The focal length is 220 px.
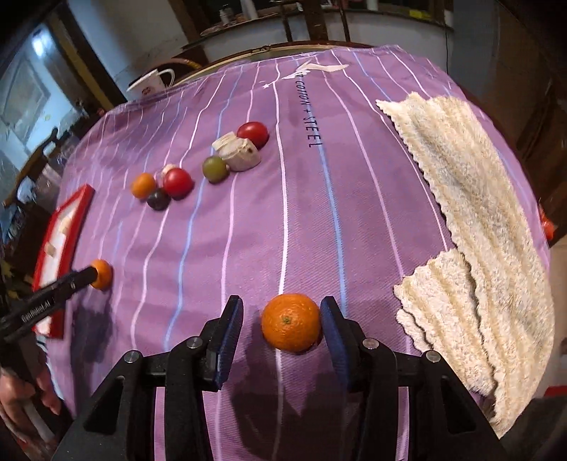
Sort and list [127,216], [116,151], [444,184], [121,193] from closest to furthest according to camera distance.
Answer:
[444,184] < [127,216] < [121,193] < [116,151]

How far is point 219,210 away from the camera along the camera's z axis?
195 mm

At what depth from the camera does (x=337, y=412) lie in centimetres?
10.5

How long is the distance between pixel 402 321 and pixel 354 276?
0.153 feet

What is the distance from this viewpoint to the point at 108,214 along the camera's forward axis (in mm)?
256

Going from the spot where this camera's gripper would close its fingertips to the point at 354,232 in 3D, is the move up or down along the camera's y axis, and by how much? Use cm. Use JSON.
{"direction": "up", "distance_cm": 4.6}

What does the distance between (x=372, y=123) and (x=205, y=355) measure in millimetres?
259

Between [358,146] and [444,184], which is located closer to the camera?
[444,184]

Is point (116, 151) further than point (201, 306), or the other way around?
point (116, 151)

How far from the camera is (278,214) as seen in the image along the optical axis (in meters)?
0.178

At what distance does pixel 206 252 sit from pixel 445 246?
0.194m

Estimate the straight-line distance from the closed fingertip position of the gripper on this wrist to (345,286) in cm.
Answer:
4.5

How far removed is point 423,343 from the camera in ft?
0.354

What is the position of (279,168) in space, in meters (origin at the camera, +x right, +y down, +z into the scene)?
(0.000, -0.073, 0.201)

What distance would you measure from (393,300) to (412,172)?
12.2cm

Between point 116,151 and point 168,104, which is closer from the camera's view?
point 116,151

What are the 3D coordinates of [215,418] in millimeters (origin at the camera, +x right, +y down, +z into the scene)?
(-46, 125, 115)

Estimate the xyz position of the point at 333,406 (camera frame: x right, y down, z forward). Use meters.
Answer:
(0.034, 0.103, 0.107)

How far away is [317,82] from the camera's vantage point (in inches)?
10.73

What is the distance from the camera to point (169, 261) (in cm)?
18.2

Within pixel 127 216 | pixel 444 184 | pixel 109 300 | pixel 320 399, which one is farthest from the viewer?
pixel 127 216

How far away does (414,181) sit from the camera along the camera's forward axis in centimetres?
16.3

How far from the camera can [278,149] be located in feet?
0.695

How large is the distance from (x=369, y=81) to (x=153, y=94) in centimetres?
51.4

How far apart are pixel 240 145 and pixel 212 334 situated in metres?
0.173

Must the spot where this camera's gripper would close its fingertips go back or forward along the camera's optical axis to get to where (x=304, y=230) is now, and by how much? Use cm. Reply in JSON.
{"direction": "forward", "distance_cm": 3.7}

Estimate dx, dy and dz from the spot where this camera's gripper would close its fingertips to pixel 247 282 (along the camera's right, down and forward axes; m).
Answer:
(-0.025, -0.008, 0.029)
